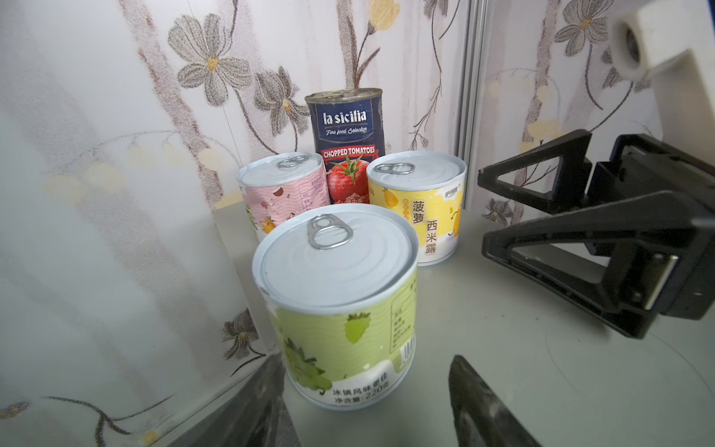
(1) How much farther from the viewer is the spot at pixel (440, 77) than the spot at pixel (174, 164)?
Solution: Approx. 0.283 m
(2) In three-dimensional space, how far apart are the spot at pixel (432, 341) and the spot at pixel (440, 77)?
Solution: Approx. 0.654 m
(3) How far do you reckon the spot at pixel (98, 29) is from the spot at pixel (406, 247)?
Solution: Approx. 0.404 m
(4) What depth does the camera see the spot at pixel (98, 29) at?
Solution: Approx. 0.271 m
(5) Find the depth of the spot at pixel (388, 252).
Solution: Approx. 0.110 m
